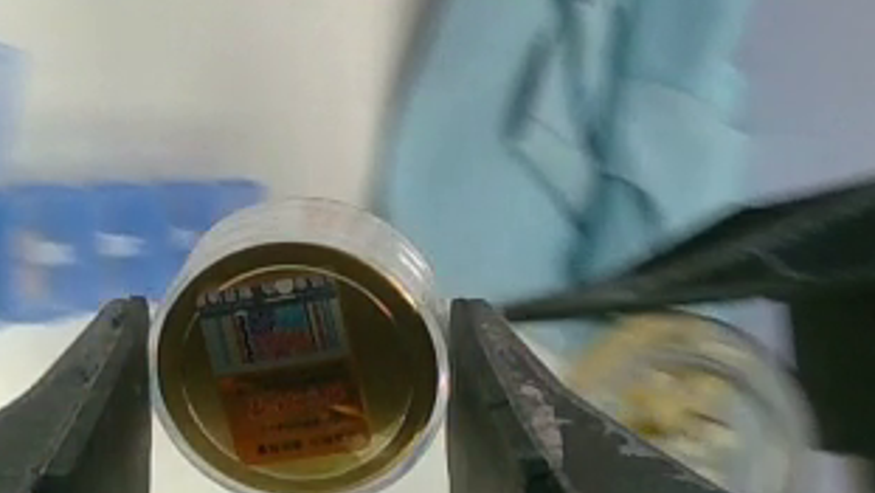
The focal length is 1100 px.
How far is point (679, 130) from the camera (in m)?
0.651
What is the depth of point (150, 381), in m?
0.139
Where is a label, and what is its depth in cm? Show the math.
Location: (279, 353)
Endpoints: (262, 279), (305, 457)
Apparent span = √((305 − 262)² + (457 − 279)²) = 183 px
Physical span ≈ 2.5 cm
Distance from the camera = focal length × physical span / apparent span = 1100 × 2.5 / 183 = 15.0 cm
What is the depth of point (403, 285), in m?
0.137
